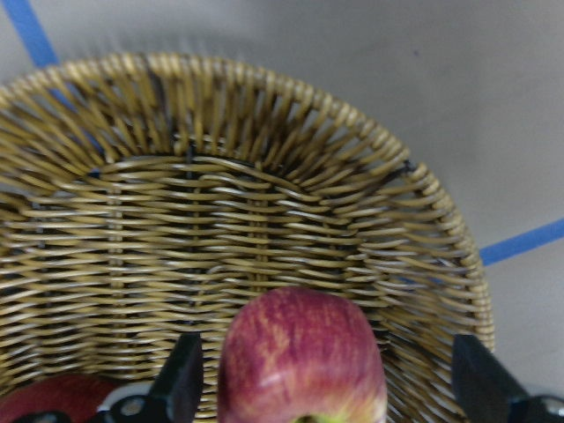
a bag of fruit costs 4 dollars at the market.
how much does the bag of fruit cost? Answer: the bag of fruit costs 4 dollars.
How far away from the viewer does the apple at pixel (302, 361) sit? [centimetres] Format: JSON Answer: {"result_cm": 14.8}
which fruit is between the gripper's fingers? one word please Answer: apple
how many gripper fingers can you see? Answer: two of them
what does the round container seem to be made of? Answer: it looks like it's made of woven wicker.
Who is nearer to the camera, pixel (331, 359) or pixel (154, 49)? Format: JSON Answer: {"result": "pixel (331, 359)"}
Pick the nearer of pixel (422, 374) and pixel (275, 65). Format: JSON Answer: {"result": "pixel (275, 65)"}
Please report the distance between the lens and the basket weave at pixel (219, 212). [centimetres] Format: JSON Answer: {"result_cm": 19.5}
